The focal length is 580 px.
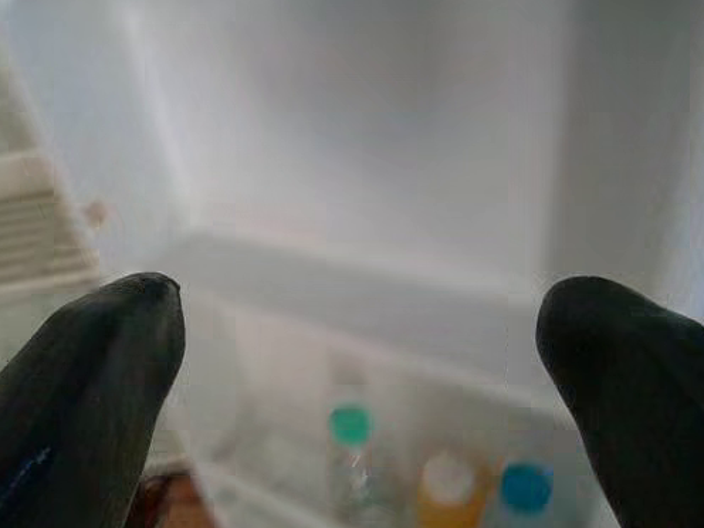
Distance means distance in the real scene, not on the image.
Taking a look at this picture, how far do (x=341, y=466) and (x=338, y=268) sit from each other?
0.617 ft

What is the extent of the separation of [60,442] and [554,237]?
0.266 meters

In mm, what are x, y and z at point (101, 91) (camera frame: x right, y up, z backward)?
(-162, 111, -370)

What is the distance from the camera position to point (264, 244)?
41.3 cm

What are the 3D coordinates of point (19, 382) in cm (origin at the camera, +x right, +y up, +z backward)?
(-3.7, -1.3, -6.3)

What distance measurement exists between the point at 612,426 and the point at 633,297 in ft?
0.063

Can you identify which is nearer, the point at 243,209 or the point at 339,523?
the point at 243,209

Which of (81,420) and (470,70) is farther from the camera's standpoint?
(470,70)

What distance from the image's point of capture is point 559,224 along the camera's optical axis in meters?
0.284

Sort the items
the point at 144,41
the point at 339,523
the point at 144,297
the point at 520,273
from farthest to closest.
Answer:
the point at 339,523, the point at 144,41, the point at 520,273, the point at 144,297

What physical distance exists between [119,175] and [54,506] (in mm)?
373

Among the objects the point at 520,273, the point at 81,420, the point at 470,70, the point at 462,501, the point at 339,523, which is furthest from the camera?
the point at 339,523

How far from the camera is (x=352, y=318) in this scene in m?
0.343

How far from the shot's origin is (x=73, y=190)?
378mm

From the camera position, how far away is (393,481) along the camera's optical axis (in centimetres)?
46.1

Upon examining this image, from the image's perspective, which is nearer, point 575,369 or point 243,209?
point 575,369

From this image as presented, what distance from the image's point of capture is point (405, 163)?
31.9 cm

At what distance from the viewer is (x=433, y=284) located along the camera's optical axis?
35.2cm

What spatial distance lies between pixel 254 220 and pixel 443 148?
0.531 feet

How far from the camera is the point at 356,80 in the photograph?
30.5 cm

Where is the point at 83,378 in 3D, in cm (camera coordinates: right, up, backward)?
(-3.1, -1.3, -6.6)

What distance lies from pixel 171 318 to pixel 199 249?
33.8cm

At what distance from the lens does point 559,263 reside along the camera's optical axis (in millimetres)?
295
